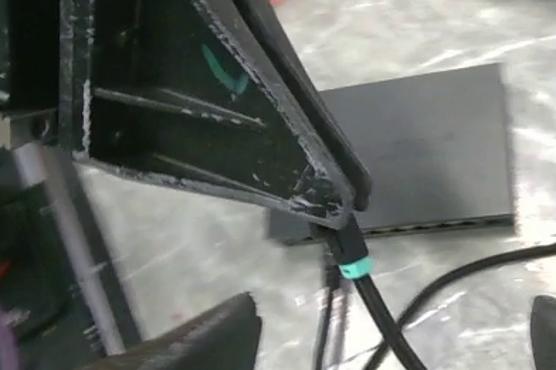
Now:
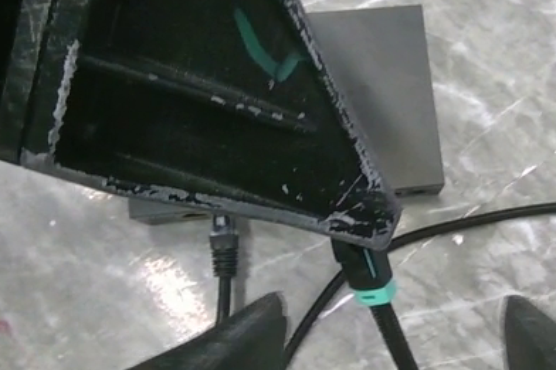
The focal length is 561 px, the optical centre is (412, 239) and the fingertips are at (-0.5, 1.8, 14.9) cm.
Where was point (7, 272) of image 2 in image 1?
[186, 280]
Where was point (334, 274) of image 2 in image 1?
[417, 291]
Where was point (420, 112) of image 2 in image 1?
[496, 152]
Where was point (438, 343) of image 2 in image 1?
[507, 360]
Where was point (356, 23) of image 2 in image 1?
[442, 81]
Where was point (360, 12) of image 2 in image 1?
[448, 72]
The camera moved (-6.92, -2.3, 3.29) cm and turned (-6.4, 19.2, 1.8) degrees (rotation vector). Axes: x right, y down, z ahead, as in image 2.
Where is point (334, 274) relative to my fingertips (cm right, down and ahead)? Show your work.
In image 1: (417, 291)
Lens distortion: small
With the camera's turn undone = (417, 291) rotated by (6.4, -19.2, -1.8) degrees = (223, 232)
Disparity in x = 223 - 334 = -111 px
Pixels from centre = 223 - 412 = -189 px
Depth = (focal length * move right - pixels from centre * move ahead) / disparity = (561 * (-6.92) - (-189) * 3.29) / (-111) = (-3882.12 - (-621.81)) / (-111) = -3260.31 / (-111) = 29.4 cm
Right of the camera = (x - centre x) * depth / focal length = (334 - 412) * 29.4 / 561 = -4.1 cm
Down from the camera = (y - centre y) * depth / focal length = (274 - 239) * 29.4 / 561 = 1.8 cm
From the fingertips = (right, down, depth) - fingertips = (-4.1, 1.8, 29.4) - (-0.5, 1.8, 14.9) = (-3.6, 0.0, 14.5) cm
Would the fingertips close on that exact spot? no
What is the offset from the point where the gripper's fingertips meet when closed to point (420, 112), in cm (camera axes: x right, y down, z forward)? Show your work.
In image 1: (496, 152)
Lens distortion: small
With the camera's turn undone = (496, 152) rotated by (6.4, -19.2, -1.8) degrees = (302, 85)
Disparity in x = 302 - 420 = -118 px
Pixels from centre = 302 - 412 = -110 px
Depth = (focal length * move right - pixels from centre * move ahead) / disparity = (561 * (-6.92) - (-110) * 3.29) / (-118) = (-3882.12 - (-361.9)) / (-118) = -3520.22 / (-118) = 29.8 cm
Right of the camera = (x - centre x) * depth / focal length = (420 - 412) * 29.8 / 561 = 0.4 cm
Down from the camera = (y - centre y) * depth / focal length = (112 - 239) * 29.8 / 561 = -6.7 cm
From the fingertips = (right, down, depth) - fingertips = (0.4, -6.7, 29.8) - (-0.5, 1.8, 14.9) = (0.9, -8.5, 14.9) cm
Would the fingertips close on that exact spot? no
